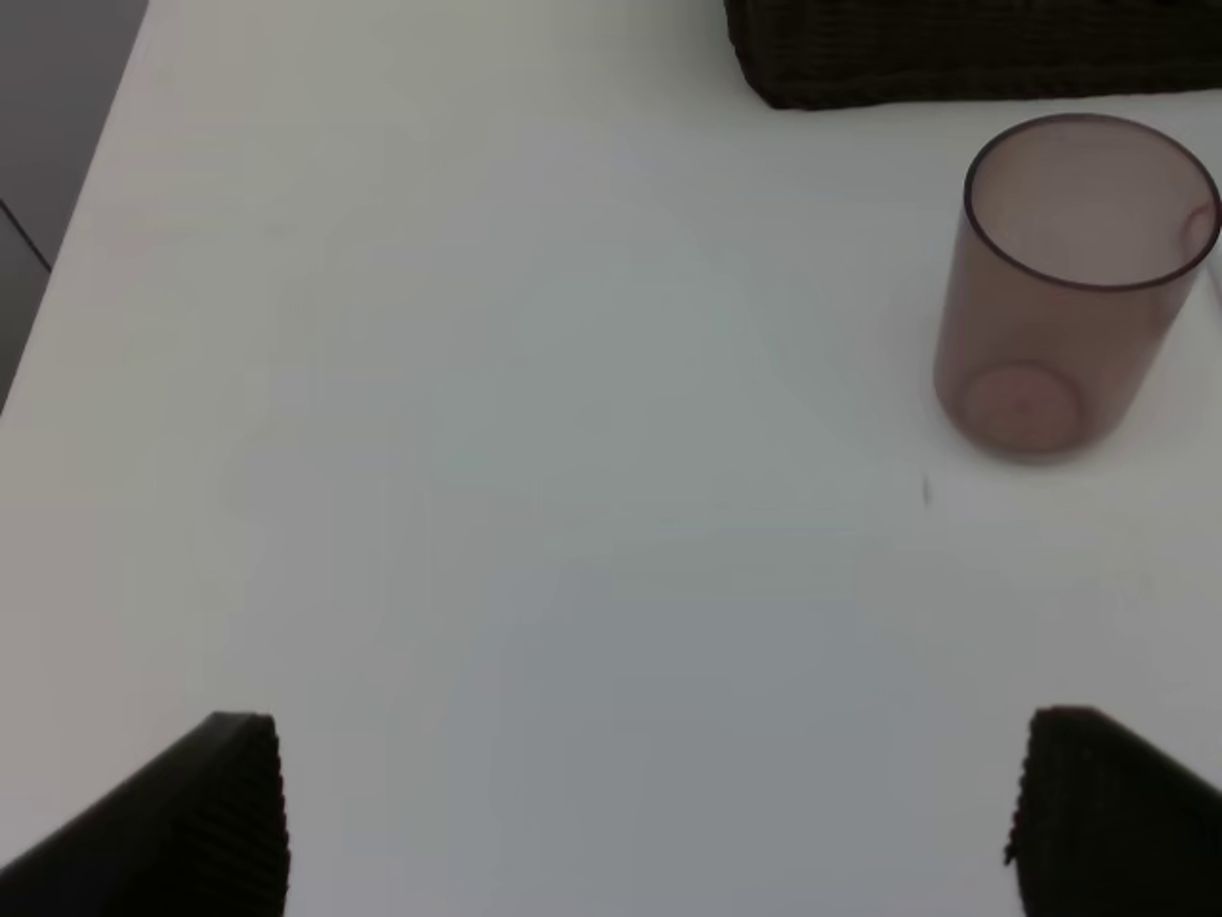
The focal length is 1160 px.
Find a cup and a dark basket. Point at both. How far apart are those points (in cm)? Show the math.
Cup: at (1070, 287), depth ≈ 31.6 cm
Dark basket: at (953, 48), depth ≈ 46.7 cm
Offset in the image plane ≈ 11.7 cm
Depth offset = 46.7 − 31.6 = 15.1 cm
Total distance = √(offset in the image plane² + depth offset²) = √(11.7² + 15.1²) = 19.1 cm
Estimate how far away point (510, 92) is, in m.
0.511
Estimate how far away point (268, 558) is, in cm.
39.4
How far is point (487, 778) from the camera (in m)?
0.348
